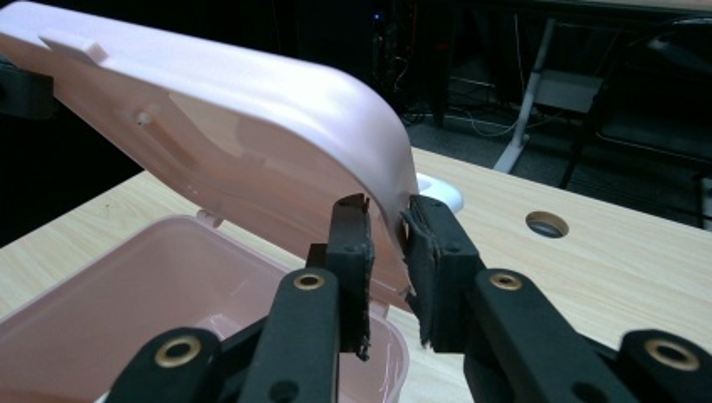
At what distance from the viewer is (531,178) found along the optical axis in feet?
5.161

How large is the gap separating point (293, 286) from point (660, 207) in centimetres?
180.0

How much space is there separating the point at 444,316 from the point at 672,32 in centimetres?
106.8

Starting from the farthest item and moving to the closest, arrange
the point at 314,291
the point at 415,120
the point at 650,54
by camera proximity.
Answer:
the point at 415,120 > the point at 650,54 > the point at 314,291

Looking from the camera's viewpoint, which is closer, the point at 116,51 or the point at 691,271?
the point at 116,51

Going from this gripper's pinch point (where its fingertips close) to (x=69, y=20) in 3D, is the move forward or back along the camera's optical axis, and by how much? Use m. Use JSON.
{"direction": "forward", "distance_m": 0.024}

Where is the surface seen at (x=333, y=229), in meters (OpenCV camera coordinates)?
(-0.005, 0.006, 0.086)

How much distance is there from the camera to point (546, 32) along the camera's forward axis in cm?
138.3

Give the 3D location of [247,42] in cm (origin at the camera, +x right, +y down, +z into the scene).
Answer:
(-42.0, -62.7, 142.5)

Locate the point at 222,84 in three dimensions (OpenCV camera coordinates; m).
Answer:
(-0.032, -0.028, 0.088)

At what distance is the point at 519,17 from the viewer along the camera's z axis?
1592 millimetres

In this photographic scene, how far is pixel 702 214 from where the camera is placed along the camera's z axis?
53.39 inches

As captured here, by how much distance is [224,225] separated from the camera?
1.497 ft

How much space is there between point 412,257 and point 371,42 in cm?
165.3

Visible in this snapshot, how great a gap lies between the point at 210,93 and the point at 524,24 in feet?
6.165

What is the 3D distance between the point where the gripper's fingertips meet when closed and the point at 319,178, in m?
0.060

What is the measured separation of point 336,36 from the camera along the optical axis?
152.2 centimetres

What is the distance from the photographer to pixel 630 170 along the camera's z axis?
160.0 centimetres

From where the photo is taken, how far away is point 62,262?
16.33 inches

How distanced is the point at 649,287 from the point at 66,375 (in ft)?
1.720

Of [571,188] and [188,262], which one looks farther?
[571,188]

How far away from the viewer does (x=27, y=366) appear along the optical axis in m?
0.232

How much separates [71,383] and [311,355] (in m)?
0.309

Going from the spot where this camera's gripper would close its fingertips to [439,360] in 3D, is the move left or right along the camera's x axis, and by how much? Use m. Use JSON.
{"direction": "right", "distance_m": 0.065}

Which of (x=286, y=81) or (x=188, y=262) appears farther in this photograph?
(x=188, y=262)

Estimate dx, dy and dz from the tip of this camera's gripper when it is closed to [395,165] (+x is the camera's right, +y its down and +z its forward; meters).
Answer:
(0.002, -0.018, -0.018)

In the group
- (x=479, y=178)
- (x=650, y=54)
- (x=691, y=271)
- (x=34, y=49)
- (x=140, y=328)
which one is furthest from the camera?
(x=650, y=54)
